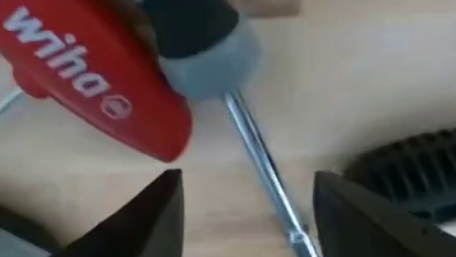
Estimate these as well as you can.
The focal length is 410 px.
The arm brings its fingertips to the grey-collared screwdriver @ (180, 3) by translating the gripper 0.7 in to the left, 1.9 in up and 0.4 in back.
